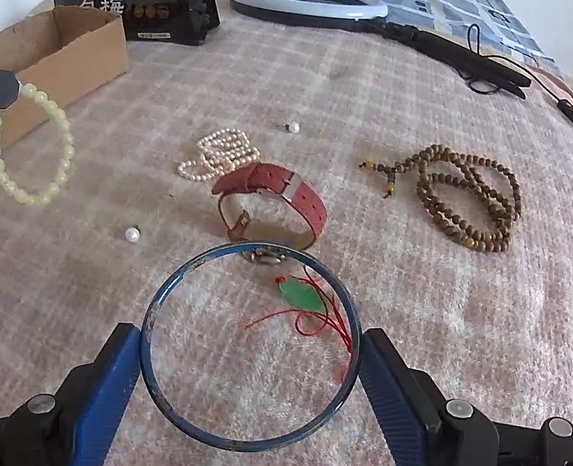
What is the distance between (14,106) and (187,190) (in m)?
0.18

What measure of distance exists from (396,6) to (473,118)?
0.45 meters

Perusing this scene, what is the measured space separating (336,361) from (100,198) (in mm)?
187

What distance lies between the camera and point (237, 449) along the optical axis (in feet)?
0.33

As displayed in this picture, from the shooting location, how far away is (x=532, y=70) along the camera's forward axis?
1.595 ft

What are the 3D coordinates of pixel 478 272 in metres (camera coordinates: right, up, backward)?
(0.127, -0.026, -0.228)

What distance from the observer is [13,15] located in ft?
1.61

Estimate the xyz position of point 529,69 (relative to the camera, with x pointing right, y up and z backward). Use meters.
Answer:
(0.407, 0.261, -0.489)

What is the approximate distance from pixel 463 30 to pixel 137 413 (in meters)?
0.77

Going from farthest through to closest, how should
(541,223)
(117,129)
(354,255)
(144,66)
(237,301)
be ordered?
(144,66), (117,129), (541,223), (354,255), (237,301)

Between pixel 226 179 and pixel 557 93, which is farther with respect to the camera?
pixel 557 93

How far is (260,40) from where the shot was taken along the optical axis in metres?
0.42

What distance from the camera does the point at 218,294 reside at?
206 mm

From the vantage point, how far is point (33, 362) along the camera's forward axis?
0.545 ft

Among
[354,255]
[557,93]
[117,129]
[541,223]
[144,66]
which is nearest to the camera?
[354,255]

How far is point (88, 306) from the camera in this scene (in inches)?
7.54

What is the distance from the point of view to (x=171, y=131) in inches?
11.56

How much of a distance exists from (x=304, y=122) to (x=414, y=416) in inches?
10.82

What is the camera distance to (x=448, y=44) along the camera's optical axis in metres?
0.43

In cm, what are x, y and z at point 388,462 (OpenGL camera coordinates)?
(5.1, -10.9, -15.5)

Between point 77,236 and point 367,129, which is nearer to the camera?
point 77,236

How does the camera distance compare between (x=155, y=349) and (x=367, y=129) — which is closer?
(x=155, y=349)

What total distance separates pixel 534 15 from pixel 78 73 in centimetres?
174.8
